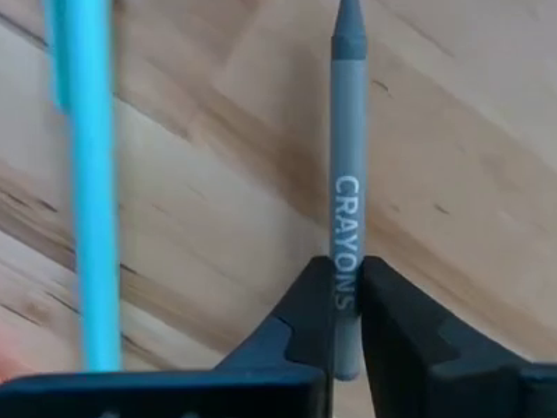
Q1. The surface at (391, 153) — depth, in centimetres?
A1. 10.9 centimetres

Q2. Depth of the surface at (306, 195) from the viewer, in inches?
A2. 4.4 inches

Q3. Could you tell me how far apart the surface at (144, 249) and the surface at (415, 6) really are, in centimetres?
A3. 8.8 centimetres

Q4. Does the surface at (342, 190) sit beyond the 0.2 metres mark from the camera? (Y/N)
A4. N

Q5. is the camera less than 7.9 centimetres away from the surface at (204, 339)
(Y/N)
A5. N

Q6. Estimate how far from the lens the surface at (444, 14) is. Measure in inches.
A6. 4.0 inches

